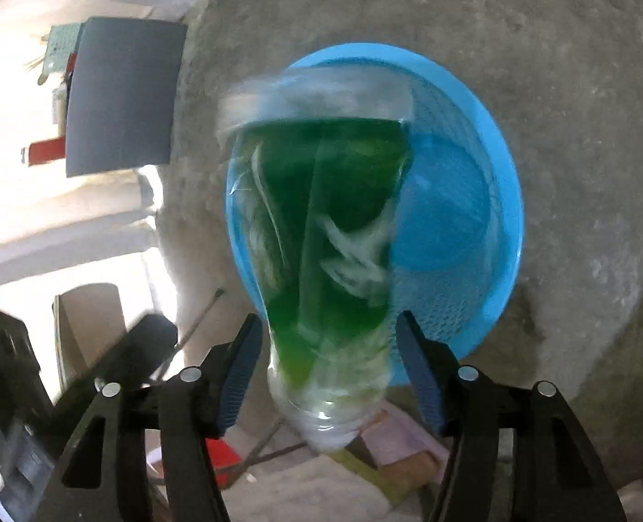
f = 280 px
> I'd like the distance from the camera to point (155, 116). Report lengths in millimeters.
766 mm
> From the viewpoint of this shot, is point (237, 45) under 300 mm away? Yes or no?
no
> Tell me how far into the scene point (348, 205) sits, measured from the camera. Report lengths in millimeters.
85 mm
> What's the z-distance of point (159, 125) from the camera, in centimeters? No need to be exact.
79 cm
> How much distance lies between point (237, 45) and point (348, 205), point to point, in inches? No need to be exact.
30 in
